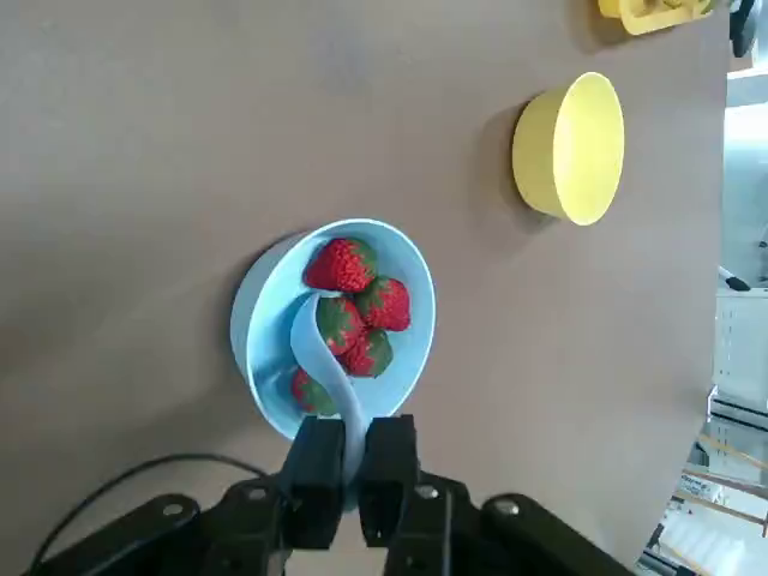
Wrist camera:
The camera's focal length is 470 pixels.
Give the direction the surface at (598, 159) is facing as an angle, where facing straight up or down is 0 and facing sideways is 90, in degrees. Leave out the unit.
71
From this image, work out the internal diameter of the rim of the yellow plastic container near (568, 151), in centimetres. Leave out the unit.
11
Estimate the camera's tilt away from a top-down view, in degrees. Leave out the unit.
42
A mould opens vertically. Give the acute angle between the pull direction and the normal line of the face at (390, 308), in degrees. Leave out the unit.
23
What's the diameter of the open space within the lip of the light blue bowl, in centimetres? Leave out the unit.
11
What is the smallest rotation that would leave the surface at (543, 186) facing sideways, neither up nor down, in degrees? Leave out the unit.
15
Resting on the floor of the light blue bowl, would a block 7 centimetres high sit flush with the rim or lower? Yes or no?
No.
